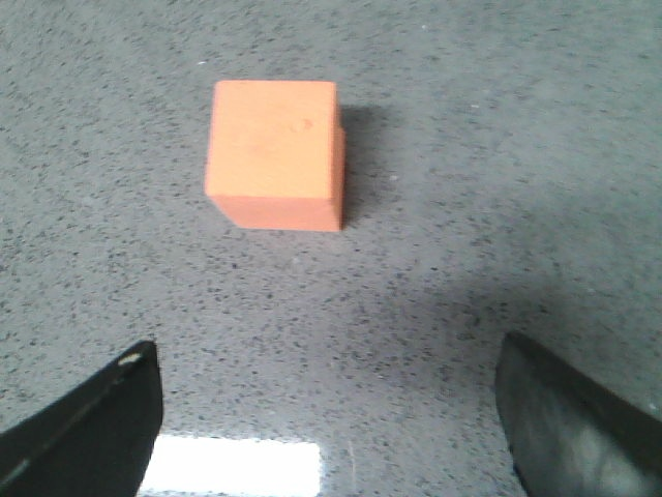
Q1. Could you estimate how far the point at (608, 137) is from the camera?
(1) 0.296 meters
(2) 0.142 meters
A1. 1

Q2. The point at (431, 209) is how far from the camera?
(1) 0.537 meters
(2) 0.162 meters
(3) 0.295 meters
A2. 3

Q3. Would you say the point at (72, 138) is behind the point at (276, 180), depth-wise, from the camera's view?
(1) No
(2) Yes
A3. 2

